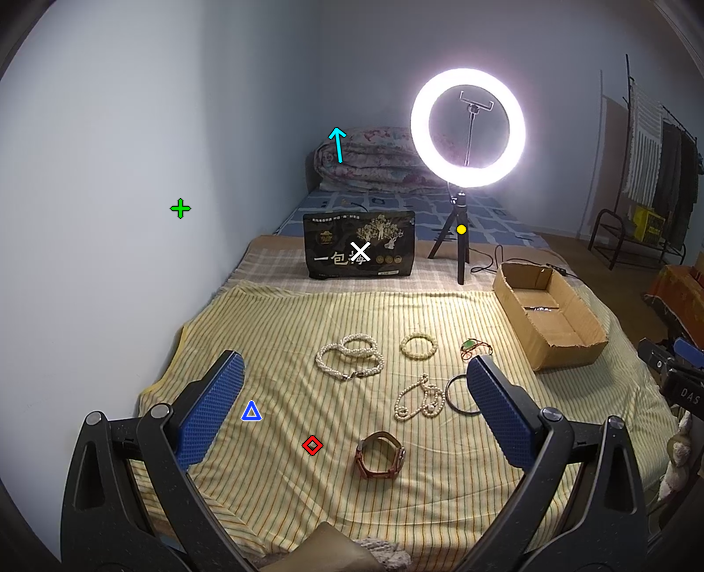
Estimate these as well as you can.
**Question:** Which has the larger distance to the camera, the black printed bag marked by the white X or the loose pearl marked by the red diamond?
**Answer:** black printed bag

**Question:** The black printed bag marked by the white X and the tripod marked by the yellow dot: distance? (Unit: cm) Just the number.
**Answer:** 24.0

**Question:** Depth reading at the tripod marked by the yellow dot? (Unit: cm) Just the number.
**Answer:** 58.2

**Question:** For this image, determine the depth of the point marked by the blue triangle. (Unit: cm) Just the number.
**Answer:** 32.3

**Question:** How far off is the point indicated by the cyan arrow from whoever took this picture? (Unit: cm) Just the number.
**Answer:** 155.3

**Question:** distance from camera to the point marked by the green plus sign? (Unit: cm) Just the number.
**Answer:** 41.7

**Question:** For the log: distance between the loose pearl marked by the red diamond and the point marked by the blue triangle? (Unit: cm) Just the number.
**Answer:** 9.9

